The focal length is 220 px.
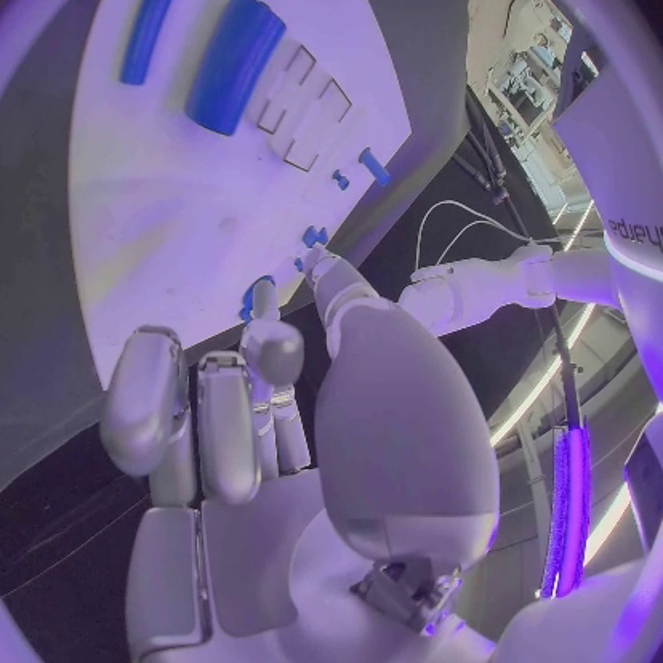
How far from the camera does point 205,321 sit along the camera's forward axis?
0.283m

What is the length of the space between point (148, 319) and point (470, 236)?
0.864 m

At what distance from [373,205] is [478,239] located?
45.6 cm

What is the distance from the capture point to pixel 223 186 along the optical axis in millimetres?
153

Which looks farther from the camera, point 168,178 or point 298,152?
point 298,152

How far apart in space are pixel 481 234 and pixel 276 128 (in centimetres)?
76.2

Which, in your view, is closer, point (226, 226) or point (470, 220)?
point (226, 226)

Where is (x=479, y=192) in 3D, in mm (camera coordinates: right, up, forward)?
(516, 385, 599)

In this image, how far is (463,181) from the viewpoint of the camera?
614 mm

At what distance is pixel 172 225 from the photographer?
13.7 cm

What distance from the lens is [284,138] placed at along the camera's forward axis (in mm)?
147

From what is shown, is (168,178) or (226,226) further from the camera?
(226,226)

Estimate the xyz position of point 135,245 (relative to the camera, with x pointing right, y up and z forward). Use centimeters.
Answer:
(-14.8, 5.6, 11.8)

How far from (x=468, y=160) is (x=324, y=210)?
66.8cm

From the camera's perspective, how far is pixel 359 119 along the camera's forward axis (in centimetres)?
20.0

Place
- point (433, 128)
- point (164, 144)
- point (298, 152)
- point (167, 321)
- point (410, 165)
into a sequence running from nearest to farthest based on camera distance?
point (164, 144), point (298, 152), point (167, 321), point (433, 128), point (410, 165)

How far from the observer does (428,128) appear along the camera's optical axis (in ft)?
1.076

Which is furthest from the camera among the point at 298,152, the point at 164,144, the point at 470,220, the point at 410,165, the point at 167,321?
the point at 470,220

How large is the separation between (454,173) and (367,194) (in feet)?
1.616

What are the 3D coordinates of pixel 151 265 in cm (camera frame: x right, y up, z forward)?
(-15.3, 4.8, 14.2)

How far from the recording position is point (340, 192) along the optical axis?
0.297 metres

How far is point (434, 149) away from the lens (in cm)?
43.0

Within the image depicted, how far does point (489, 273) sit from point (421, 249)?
37.9 cm
